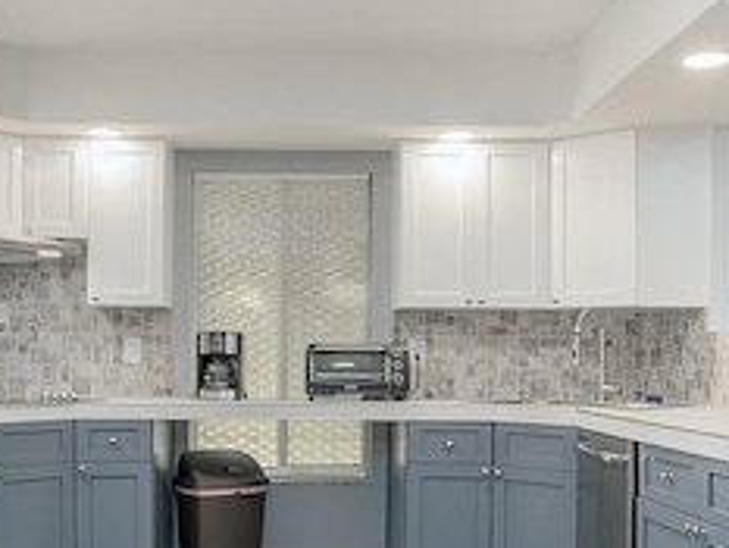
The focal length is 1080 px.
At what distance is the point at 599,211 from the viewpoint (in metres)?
4.99

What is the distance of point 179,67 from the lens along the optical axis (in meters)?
4.87

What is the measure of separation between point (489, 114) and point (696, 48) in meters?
1.37

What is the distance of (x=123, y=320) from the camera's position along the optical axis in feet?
17.3

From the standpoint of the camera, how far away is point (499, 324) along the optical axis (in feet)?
17.8

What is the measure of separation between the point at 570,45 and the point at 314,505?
246 cm

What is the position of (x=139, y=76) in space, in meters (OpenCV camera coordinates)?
(-1.02, -0.88, 4.85)

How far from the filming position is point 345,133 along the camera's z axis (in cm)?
502

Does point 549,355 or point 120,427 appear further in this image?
point 549,355

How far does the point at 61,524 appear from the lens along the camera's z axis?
4.43 meters

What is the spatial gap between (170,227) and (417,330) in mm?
1333

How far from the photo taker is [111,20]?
4.39m

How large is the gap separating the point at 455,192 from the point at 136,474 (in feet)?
6.47

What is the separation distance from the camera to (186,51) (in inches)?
191

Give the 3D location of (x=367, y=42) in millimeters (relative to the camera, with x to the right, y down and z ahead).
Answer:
(0, -988, 4736)

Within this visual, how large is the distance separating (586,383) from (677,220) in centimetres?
97

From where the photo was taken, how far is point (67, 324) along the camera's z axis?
17.1ft

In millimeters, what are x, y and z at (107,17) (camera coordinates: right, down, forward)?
(-1043, -1028, 4355)

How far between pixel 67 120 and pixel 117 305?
87cm

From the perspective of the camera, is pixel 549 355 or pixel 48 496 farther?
pixel 549 355
